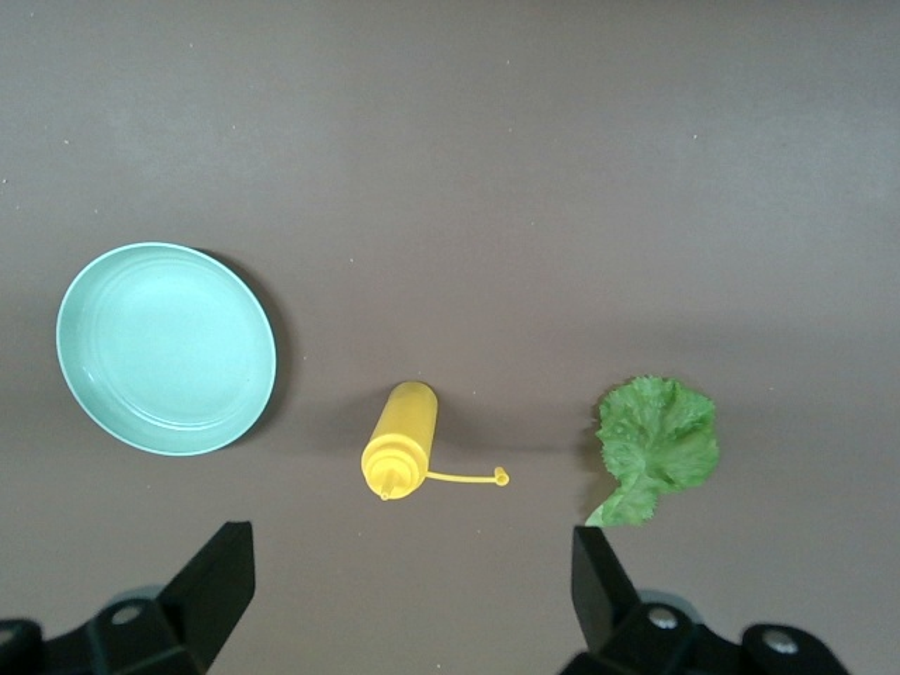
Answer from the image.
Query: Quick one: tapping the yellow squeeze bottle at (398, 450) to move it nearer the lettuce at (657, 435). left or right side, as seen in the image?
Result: left
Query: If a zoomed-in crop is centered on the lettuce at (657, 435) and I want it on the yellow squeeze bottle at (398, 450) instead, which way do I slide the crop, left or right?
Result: left
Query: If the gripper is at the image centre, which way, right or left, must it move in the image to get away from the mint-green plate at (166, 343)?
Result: right
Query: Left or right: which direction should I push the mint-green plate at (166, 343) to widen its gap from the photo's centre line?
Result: left
